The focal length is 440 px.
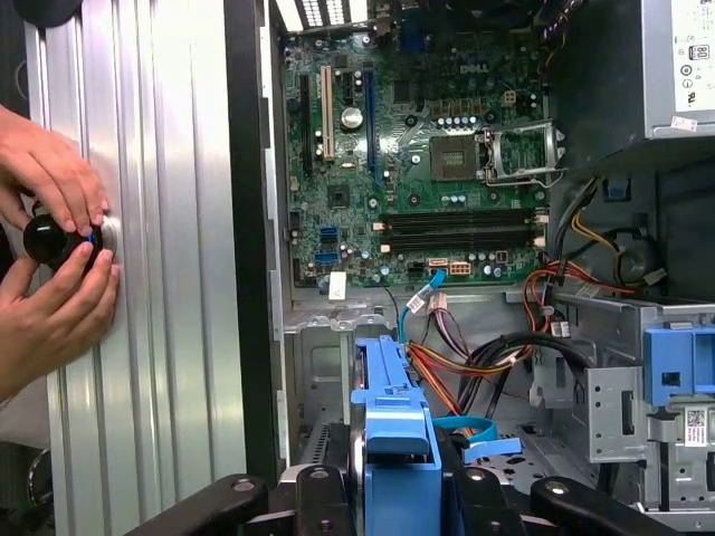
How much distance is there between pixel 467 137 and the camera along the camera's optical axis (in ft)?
1.36

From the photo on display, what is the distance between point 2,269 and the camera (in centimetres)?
45.9

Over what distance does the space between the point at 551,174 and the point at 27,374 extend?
0.54 meters

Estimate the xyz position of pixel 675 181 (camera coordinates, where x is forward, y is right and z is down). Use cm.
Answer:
(39.0, 28.3, -8.3)

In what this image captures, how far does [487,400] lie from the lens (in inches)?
17.05

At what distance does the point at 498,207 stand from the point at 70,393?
47.5cm

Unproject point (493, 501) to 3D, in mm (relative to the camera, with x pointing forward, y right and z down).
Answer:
(97, 30, 50)

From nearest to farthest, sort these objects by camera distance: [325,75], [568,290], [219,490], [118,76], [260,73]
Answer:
[219,490] → [260,73] → [568,290] → [325,75] → [118,76]

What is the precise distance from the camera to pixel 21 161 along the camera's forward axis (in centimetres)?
38.9

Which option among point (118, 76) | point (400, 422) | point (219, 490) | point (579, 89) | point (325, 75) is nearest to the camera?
point (219, 490)

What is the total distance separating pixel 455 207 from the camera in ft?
1.37

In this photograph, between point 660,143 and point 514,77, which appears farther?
point 514,77

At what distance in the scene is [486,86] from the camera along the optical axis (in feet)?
1.35

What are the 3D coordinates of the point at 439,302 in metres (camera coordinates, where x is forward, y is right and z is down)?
(0.417, 0.077, 0.026)

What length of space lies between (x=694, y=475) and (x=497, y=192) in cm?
25.9

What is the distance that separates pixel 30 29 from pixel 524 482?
625 mm

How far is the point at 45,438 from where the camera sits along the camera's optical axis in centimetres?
77.1

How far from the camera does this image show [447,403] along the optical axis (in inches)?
14.42

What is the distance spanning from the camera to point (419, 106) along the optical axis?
1.361 feet

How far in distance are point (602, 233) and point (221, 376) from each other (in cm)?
40.3

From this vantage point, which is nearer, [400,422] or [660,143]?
[400,422]

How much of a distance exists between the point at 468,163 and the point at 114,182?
1.169 ft

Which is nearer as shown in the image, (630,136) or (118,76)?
(630,136)
